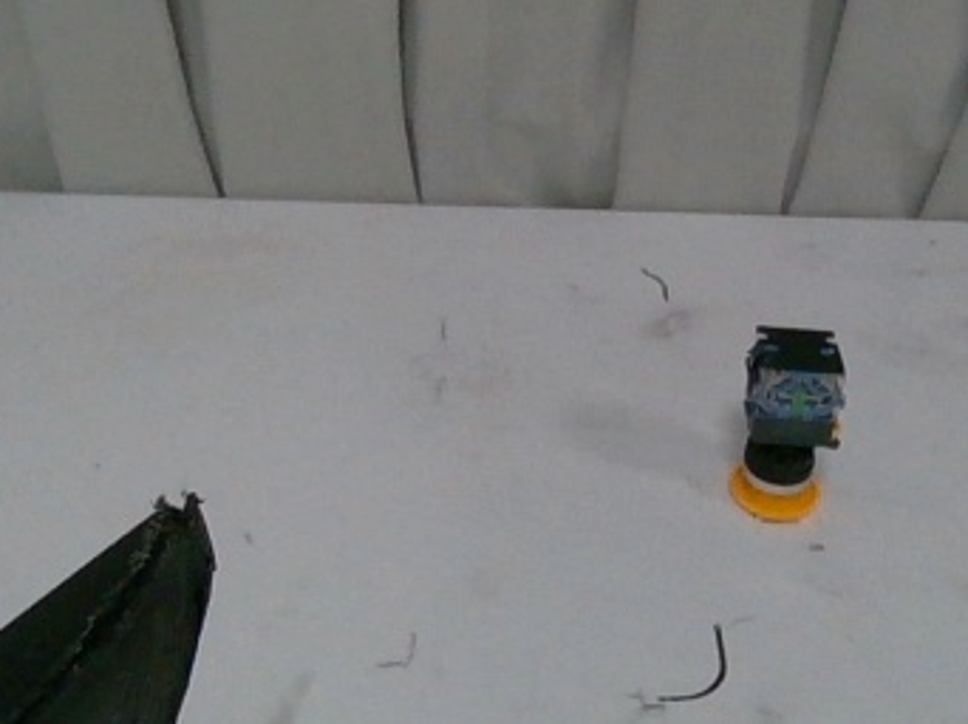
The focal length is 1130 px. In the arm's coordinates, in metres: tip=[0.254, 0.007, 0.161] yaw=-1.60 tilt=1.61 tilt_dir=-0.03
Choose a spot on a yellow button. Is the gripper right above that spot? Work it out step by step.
Yellow button: at (785, 422)
Where the gripper would land: below the picture
Error right in the picture ≈ 0.093 m
Error up in the picture ≈ 0.286 m
Picture right, in the arm's axes = (cos(yaw), sin(yaw)) = (cos(-1.60), sin(-1.60)) = (-0.029, -1.000)
Picture up, in the arm's axes = (-sin(yaw), cos(yaw)) = (1.000, -0.029)
Move = error right × picture right + error up × picture up = 0.093 × (-0.029, -1.000) + 0.286 × (1.000, -0.029) = (0.283, -0.101) m
Target = tip + move = (0.254, 0.007) + (0.283, -0.101) = (0.537, -0.094) m
Length of the move = √(0.283² + (-0.101)²) = 0.300 m
Lined up (within 0.02 m)? 0.300 ≥ 0.02, so no
